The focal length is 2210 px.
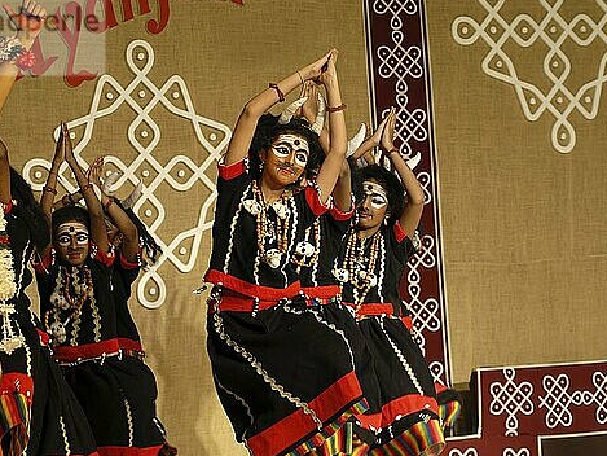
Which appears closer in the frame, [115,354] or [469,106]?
[115,354]

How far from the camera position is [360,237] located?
8.66 m

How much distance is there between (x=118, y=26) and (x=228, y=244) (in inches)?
106

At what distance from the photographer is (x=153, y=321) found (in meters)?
9.75

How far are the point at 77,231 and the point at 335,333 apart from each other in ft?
4.65

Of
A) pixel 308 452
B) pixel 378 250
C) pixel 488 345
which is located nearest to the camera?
pixel 308 452

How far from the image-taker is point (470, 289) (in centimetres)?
1056

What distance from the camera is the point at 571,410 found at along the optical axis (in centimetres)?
1034

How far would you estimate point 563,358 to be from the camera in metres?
10.7

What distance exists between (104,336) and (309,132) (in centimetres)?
125

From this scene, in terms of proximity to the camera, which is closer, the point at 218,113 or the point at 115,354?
the point at 115,354

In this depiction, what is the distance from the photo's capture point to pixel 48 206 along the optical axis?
8526 millimetres

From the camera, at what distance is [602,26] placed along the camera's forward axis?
11.1 metres

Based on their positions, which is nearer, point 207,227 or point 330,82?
point 330,82

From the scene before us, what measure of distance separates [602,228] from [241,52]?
2086 mm

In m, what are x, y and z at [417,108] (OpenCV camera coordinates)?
(0.54, -0.57, 10.53)

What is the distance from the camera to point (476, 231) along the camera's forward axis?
10.6m

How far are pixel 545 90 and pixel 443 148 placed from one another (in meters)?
0.70

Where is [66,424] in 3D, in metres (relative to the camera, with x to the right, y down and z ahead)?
(-0.84, 0.69, 7.79)

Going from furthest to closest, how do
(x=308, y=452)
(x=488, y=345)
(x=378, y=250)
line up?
(x=488, y=345) → (x=378, y=250) → (x=308, y=452)

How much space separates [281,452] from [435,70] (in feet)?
12.7

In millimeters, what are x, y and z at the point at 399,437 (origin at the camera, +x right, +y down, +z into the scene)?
(359, 783, 8260)

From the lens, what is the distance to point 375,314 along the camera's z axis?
8608 millimetres
